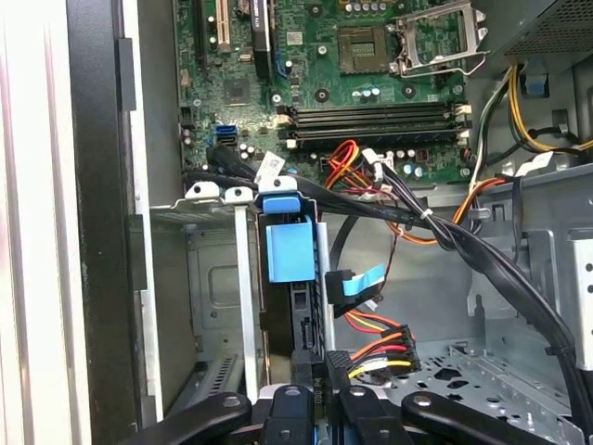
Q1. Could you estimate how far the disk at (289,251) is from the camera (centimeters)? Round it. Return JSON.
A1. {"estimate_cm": 17}

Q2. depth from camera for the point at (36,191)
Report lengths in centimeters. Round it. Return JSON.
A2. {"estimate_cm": 32}

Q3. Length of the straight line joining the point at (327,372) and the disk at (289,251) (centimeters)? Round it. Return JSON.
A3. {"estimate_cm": 5}

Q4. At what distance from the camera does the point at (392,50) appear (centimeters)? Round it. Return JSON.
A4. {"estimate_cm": 32}

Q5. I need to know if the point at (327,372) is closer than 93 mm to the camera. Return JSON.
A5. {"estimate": false}

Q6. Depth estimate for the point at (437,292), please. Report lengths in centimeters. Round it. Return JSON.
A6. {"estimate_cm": 33}

